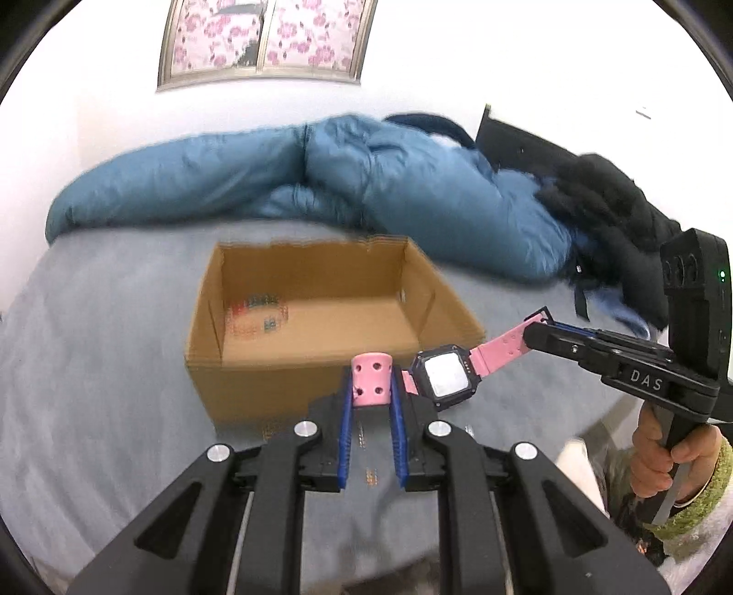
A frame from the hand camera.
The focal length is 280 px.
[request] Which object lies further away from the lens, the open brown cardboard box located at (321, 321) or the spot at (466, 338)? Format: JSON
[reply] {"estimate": "open brown cardboard box located at (321, 321)"}
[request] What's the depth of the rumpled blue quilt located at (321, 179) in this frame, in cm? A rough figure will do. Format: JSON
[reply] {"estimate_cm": 62}
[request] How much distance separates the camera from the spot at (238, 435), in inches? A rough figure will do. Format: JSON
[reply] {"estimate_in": 10}
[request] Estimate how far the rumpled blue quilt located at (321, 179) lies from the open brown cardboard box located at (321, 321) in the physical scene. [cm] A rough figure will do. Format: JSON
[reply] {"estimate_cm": 39}
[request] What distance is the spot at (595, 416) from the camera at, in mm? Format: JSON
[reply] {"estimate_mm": 343}
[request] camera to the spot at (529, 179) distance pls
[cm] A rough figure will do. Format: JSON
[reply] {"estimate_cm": 89}
